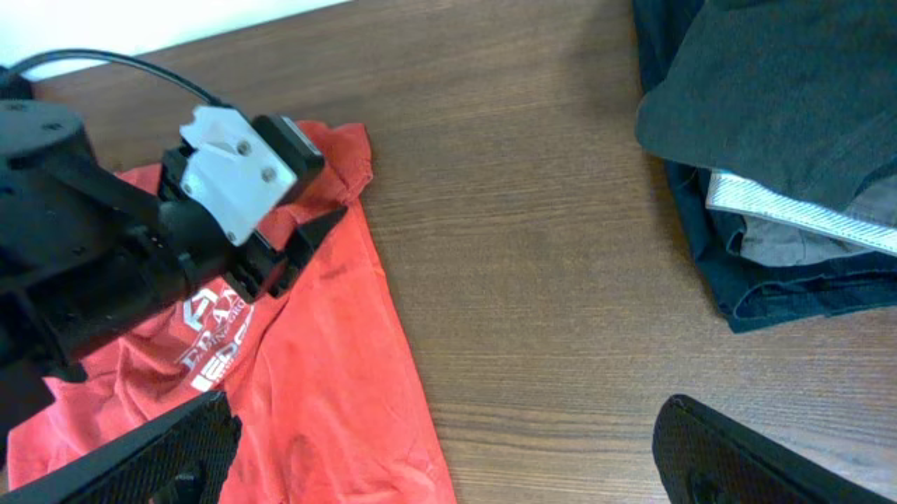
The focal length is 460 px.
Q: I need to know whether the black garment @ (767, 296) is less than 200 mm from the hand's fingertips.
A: nope
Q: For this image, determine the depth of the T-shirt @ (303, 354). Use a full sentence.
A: From the viewpoint of this photo, the T-shirt @ (303, 354) is 400 mm away.
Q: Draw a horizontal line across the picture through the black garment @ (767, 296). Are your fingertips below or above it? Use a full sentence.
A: The fingertips appear below the black garment @ (767, 296) in the picture.
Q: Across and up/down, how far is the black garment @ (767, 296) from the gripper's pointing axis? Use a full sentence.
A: Aligning the claw with the black garment @ (767, 296) in the tool frame takes 203 mm to the right and 73 mm down.
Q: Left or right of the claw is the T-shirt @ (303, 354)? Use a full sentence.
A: With the gripper as reference, the T-shirt @ (303, 354) sits to the left.
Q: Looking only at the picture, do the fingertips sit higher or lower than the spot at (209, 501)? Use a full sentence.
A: The fingertips are higher in the picture.
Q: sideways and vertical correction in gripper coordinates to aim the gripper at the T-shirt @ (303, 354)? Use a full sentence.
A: To line the gripper up with the T-shirt @ (303, 354) in its own frame, it should move 126 mm to the left and 178 mm down.
